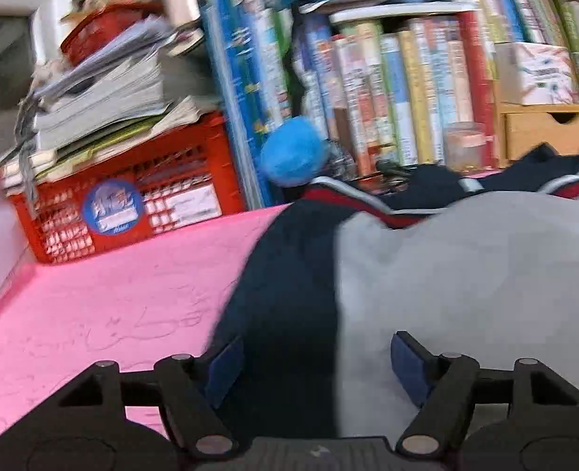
Q: So how far away from us is the red crate at column 132, row 202 in this picture, in centimetres?
A: Around 43.6 centimeters.
Q: Determine the distance from the blue plush ball at column 294, row 152 to the pink mat at column 109, row 291. [centimetres]
A: Just about 24.6 centimeters.
Q: Say the depth of the pink mat at column 109, row 291. [centimetres]
A: About 33.9 centimeters from the camera.
Q: Say the depth of the blue plush ball at column 294, row 152. [centimetres]
A: Looks like 36.2 centimeters.
